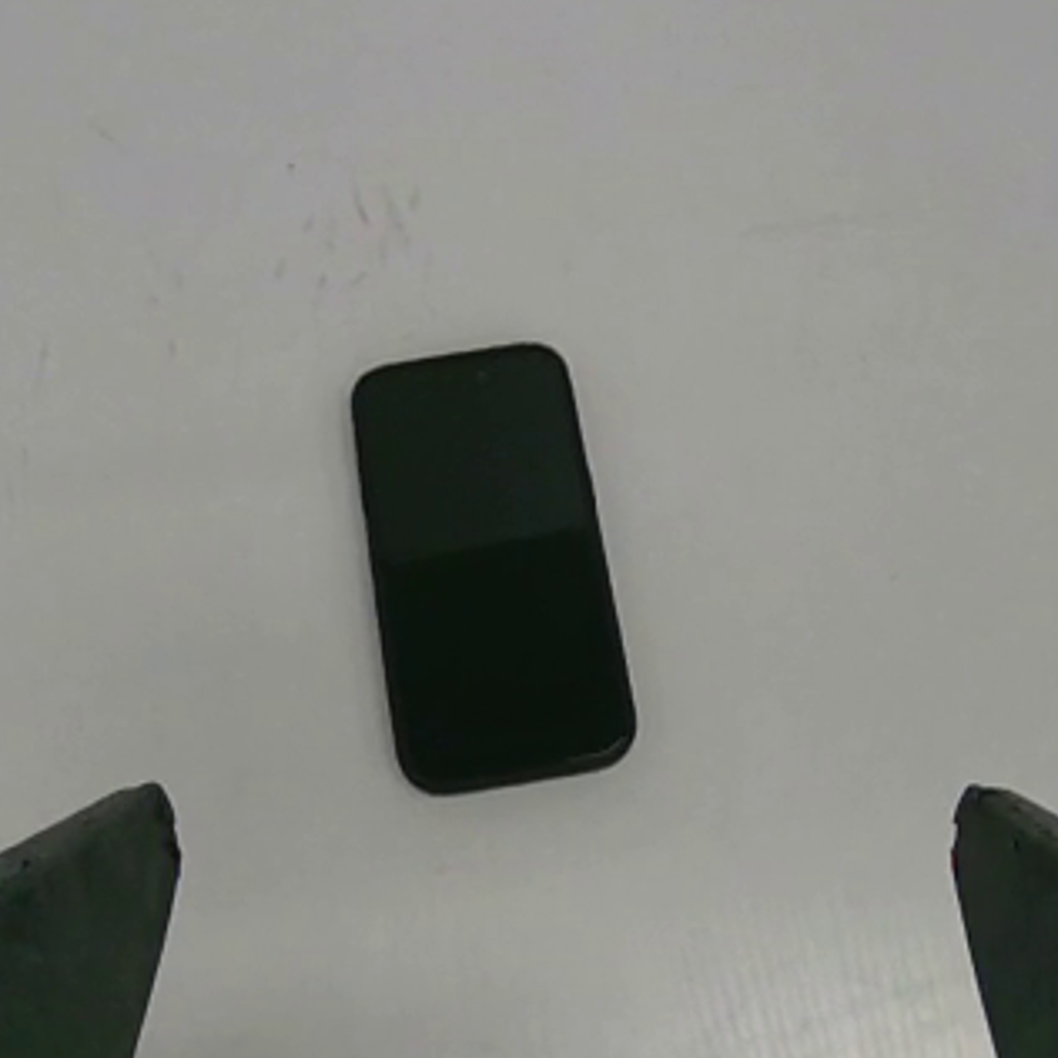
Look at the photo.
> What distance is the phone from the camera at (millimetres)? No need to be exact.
415
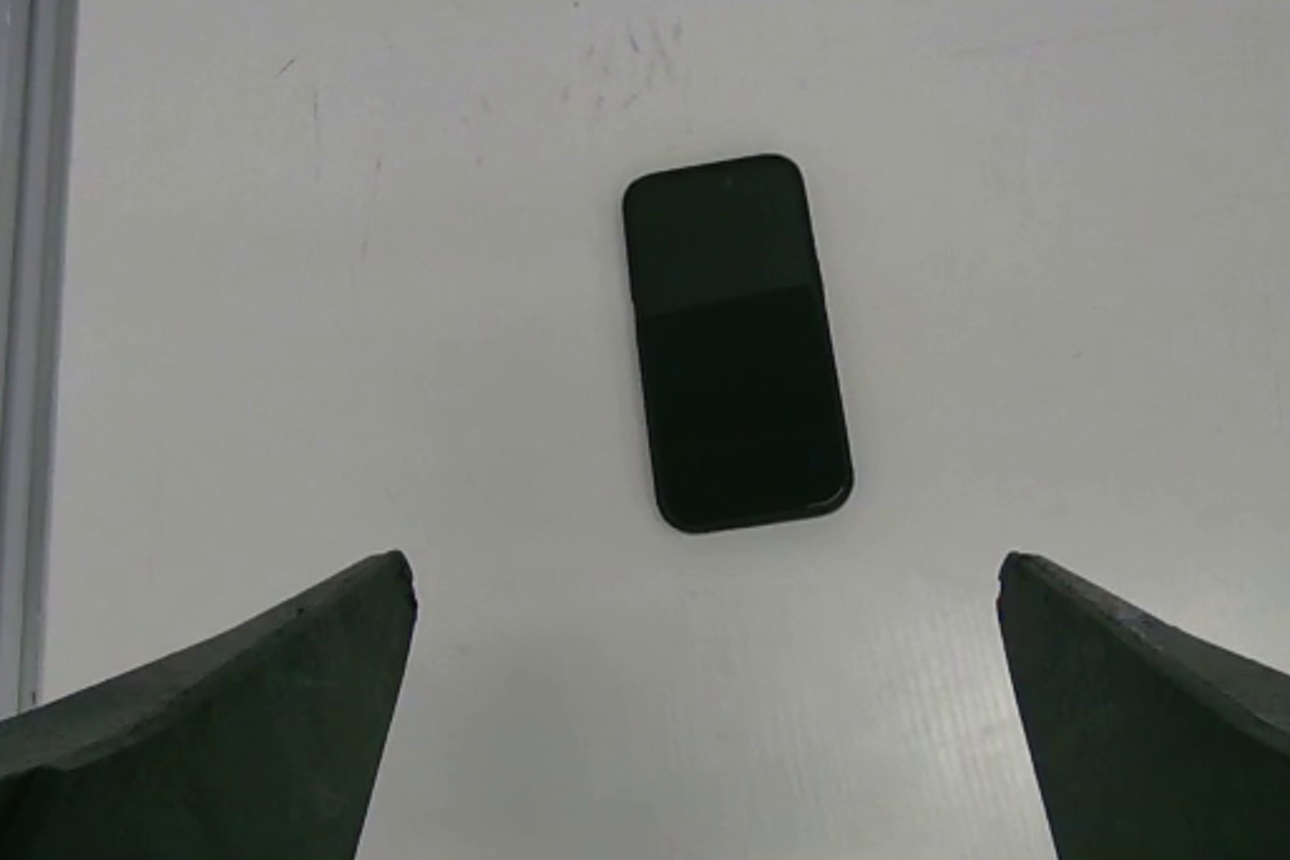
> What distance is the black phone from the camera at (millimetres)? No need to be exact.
388
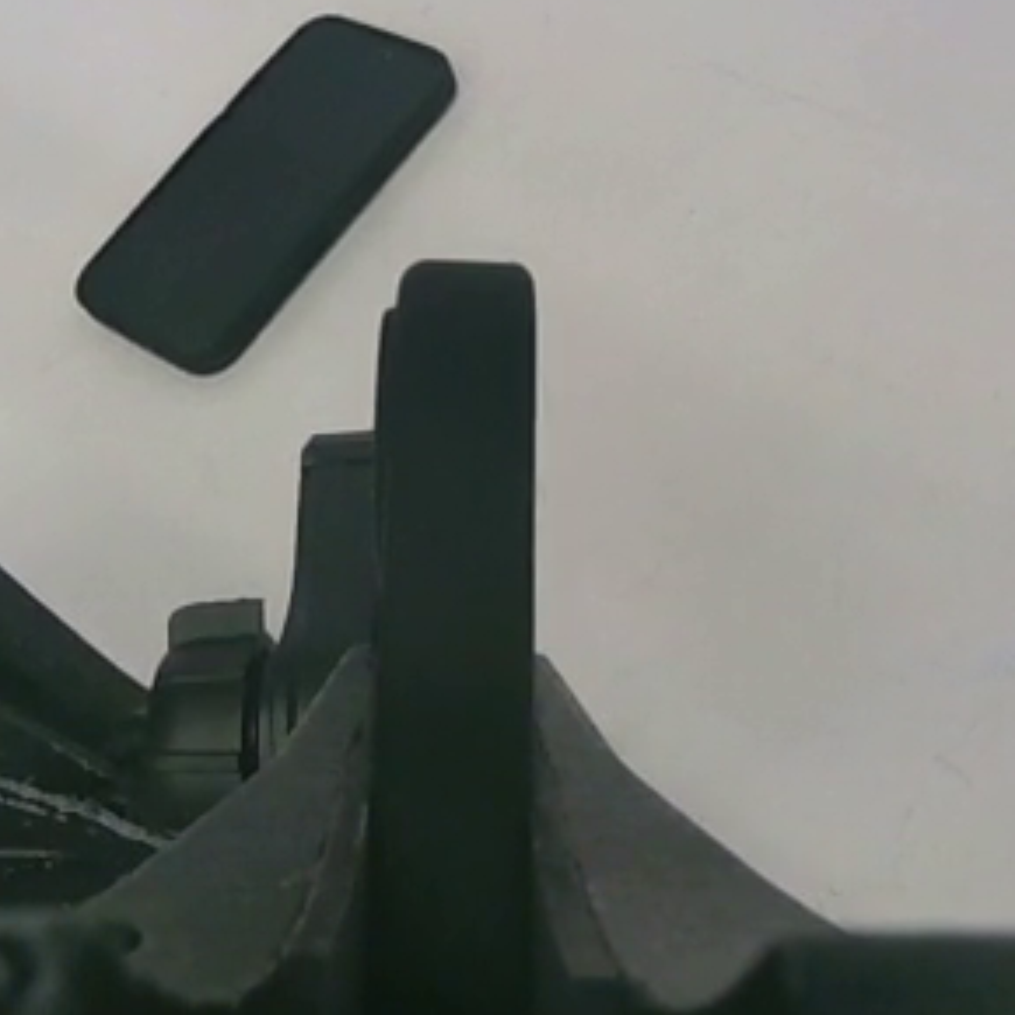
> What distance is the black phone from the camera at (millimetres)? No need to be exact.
480
